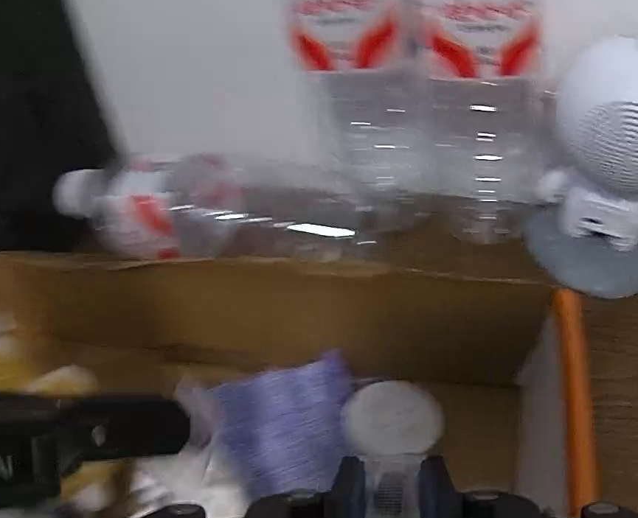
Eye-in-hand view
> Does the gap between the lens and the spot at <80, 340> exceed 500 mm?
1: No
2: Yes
1
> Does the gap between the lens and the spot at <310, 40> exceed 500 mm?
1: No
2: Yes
1
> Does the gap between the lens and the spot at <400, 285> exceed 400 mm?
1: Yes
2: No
2
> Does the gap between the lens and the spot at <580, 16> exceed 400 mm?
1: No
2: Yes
1
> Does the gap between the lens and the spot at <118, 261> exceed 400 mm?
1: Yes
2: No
2
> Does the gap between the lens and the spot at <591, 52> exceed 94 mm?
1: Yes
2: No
1
